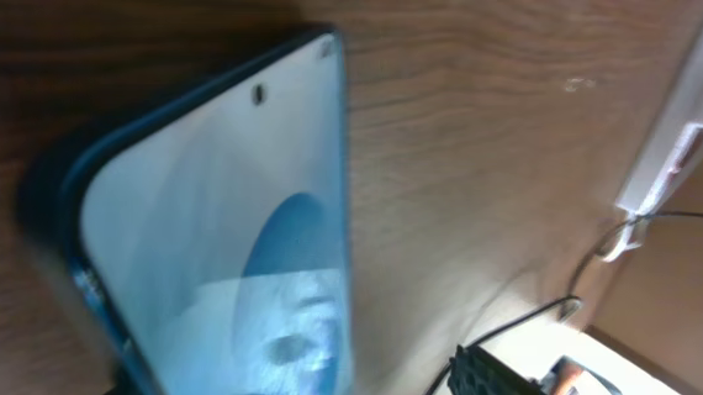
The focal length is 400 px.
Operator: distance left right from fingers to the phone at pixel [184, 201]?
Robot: 1.1 in left.
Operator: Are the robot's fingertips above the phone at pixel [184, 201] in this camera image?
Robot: No.
